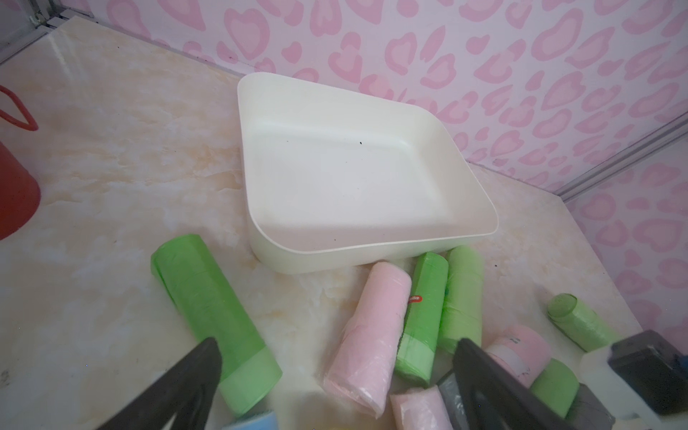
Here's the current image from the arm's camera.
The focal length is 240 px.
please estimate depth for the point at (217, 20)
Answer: 15.6 inches
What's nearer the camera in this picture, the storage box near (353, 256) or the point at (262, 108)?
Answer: the storage box near (353, 256)
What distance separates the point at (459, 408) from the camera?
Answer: 9.0 inches
